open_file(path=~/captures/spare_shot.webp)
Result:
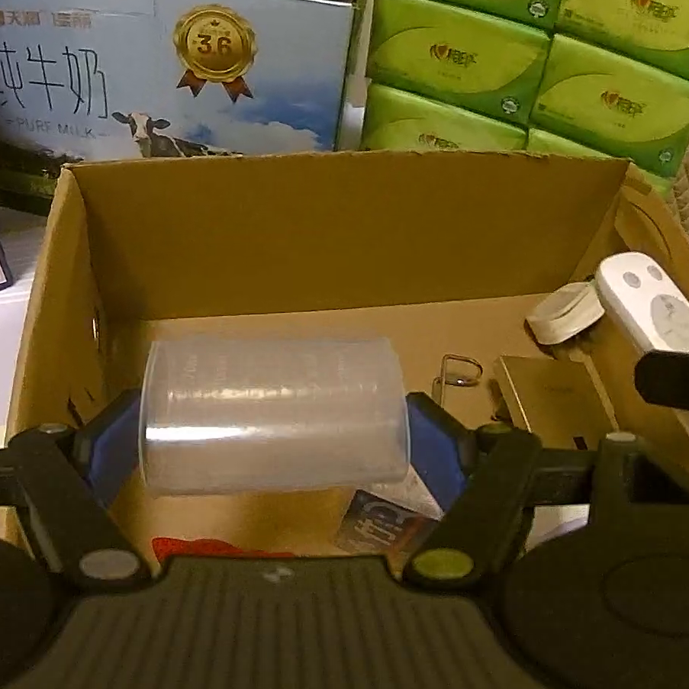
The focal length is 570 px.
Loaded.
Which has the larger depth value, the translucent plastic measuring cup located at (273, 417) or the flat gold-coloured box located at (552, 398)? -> flat gold-coloured box
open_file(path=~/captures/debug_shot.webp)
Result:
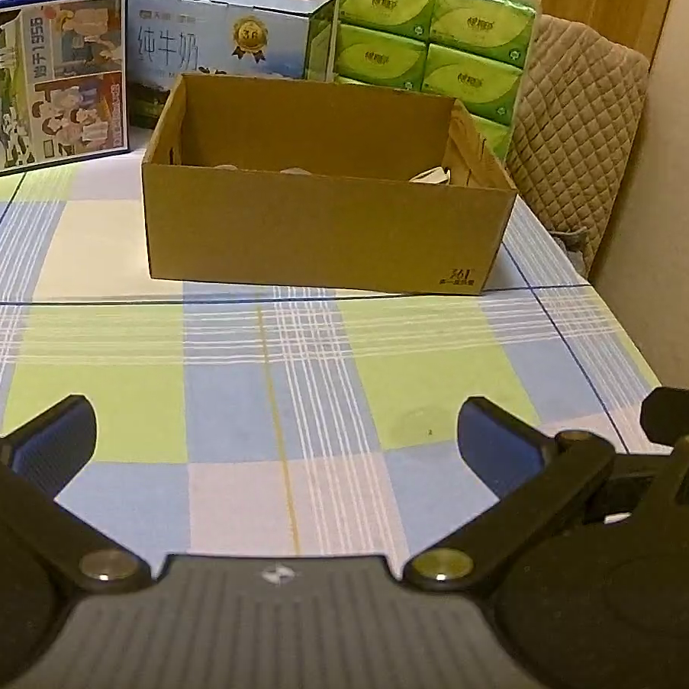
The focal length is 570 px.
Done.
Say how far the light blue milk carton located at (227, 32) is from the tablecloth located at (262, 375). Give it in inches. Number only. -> 16.5
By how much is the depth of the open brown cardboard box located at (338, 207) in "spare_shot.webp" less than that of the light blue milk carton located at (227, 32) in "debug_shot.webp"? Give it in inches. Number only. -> 13.7
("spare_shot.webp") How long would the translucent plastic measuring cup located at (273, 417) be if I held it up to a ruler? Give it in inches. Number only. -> 2.6
